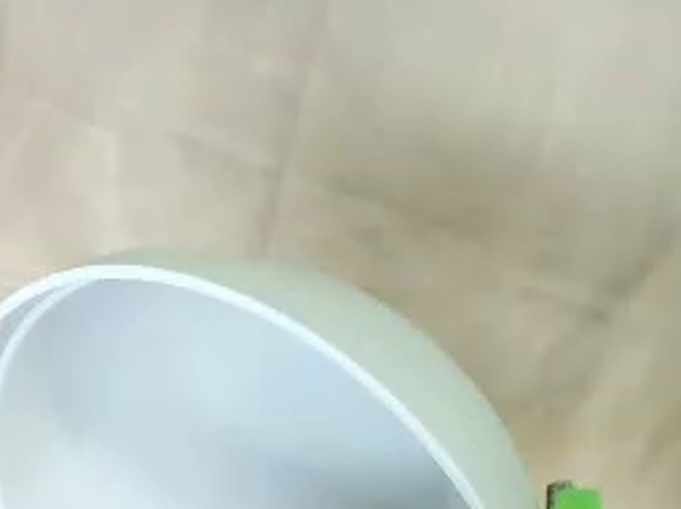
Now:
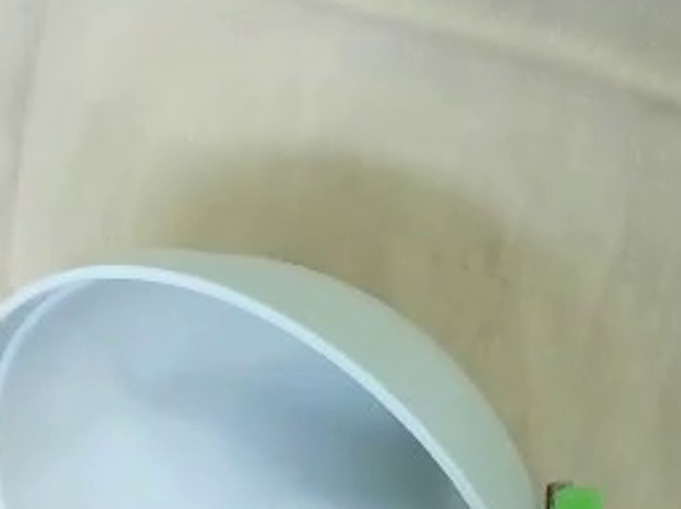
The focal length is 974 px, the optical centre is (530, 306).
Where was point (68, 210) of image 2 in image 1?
[389, 46]
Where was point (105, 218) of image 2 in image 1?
[417, 51]
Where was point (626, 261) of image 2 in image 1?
out of view
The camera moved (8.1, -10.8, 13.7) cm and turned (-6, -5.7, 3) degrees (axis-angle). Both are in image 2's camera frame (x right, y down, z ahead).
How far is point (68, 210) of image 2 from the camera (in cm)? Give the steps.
Same point in image 1: (389, 46)
Lens distortion: too large to triangulate
Estimated depth ~ 20.3 cm
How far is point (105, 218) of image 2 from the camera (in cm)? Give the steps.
Same point in image 1: (417, 51)
Lens distortion: too large to triangulate
Estimated depth ~ 20.1 cm
